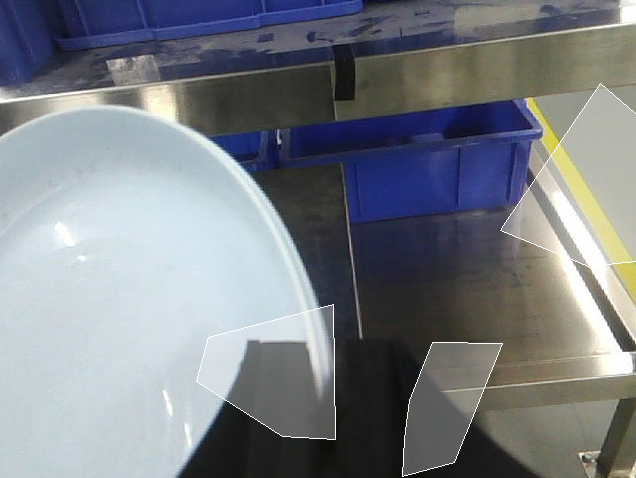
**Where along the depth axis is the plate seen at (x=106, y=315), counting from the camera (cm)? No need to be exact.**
17 centimeters

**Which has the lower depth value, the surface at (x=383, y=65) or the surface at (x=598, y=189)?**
the surface at (x=383, y=65)

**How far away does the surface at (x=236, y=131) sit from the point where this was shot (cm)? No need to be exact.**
55 centimeters

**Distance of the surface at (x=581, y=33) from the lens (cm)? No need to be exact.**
50 centimeters

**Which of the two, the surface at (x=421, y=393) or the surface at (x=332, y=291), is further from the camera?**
the surface at (x=332, y=291)

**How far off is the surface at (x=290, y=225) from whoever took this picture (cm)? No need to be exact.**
50 centimeters

